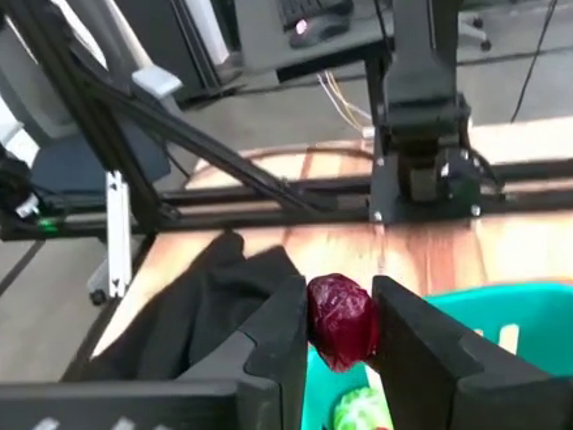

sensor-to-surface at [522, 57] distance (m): 2.5
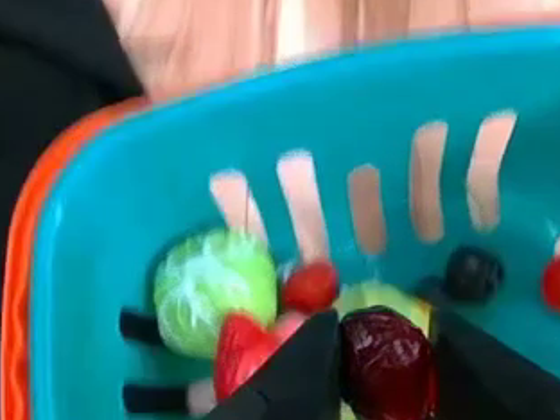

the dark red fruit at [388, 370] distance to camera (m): 0.1
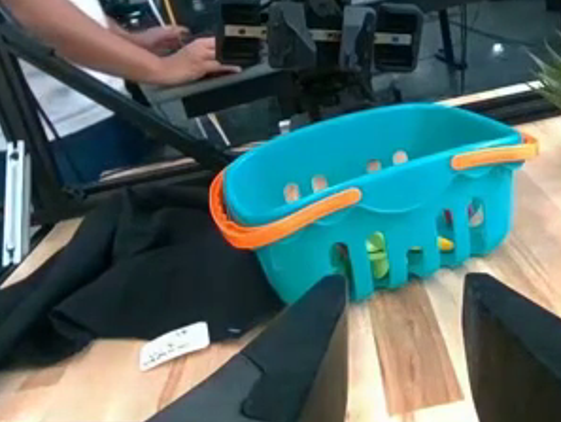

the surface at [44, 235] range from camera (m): 0.8
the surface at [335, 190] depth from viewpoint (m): 0.4
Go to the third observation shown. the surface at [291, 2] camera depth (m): 0.5
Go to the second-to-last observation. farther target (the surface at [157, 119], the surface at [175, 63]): surface at [175, 63]
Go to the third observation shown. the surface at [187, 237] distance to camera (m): 0.6
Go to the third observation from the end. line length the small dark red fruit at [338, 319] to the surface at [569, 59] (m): 3.0
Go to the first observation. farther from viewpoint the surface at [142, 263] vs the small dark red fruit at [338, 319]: surface at [142, 263]
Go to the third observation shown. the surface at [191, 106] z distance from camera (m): 1.2
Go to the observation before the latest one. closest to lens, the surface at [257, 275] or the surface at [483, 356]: surface at [483, 356]
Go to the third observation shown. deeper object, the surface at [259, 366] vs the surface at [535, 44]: surface at [535, 44]
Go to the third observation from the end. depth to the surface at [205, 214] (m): 0.6
